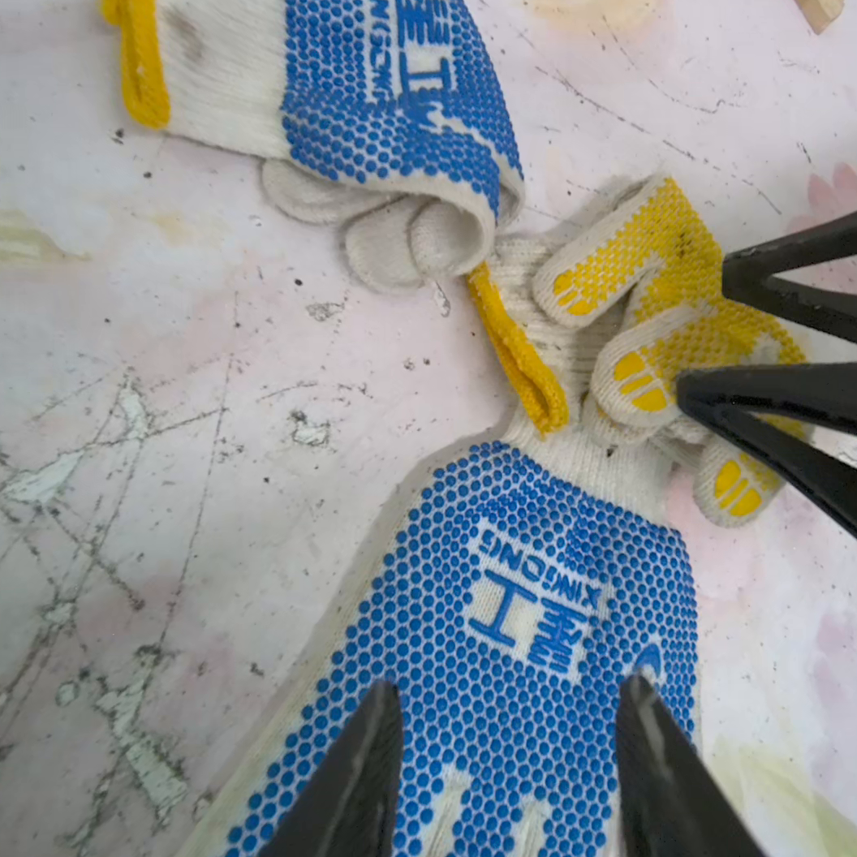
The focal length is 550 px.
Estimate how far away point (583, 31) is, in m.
0.267
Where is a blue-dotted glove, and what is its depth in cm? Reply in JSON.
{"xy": [301, 40], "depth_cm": 17.9}
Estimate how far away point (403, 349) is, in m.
0.185
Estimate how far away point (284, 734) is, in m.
0.140
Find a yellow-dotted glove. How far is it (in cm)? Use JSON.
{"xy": [647, 254], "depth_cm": 21.8}
